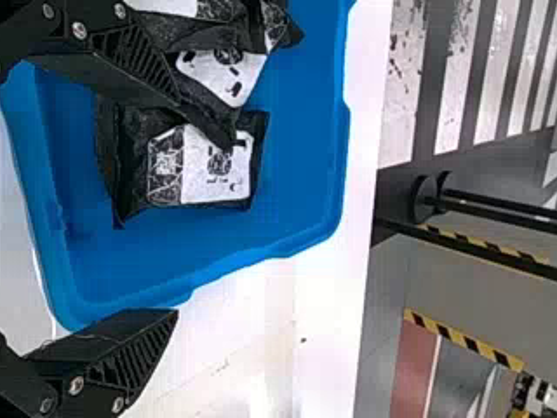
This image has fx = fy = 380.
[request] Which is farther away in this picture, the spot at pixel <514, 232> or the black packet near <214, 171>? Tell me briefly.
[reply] The spot at pixel <514, 232>, I'd say.
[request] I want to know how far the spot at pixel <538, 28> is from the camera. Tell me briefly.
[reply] Close to 344 centimeters.
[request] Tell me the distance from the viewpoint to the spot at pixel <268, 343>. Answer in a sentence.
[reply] It's 44 centimeters away.
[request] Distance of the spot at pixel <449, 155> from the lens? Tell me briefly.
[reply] Approximately 261 centimeters.
